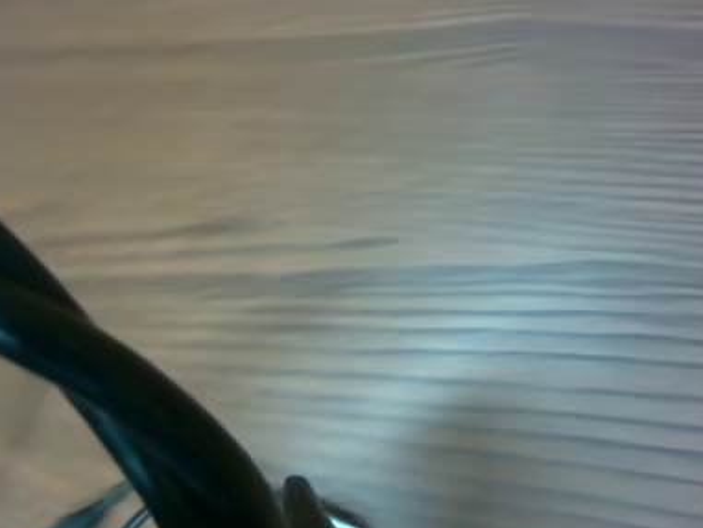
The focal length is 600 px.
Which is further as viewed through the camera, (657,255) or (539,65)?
(539,65)

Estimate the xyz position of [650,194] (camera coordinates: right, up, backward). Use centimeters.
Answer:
(11.1, 2.6, -24.1)

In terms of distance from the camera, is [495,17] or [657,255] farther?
[495,17]

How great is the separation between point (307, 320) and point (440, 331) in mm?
55

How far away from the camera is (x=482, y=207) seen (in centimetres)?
25.2

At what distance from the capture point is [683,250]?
234 mm

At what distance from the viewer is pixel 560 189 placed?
248mm

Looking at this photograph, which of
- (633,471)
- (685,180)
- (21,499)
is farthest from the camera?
(21,499)

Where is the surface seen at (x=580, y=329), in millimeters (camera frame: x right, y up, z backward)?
(84, -25, -234)

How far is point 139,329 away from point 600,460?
196 millimetres

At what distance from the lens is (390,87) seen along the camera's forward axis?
0.894 ft

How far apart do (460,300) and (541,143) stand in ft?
0.23

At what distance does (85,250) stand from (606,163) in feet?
0.77

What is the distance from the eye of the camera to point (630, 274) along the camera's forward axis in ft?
0.77

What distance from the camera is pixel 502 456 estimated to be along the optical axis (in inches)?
8.98

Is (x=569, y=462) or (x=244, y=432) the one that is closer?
(x=569, y=462)

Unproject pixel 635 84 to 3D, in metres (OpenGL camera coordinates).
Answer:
(0.110, 0.070, -0.252)

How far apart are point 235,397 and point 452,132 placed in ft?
0.48

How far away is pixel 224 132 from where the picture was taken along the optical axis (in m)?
0.28

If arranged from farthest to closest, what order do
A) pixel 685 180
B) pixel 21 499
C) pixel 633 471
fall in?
pixel 21 499 → pixel 685 180 → pixel 633 471

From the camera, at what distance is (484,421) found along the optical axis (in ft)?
0.76

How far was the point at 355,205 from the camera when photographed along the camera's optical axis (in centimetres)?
26.2

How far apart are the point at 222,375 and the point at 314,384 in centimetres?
4.2
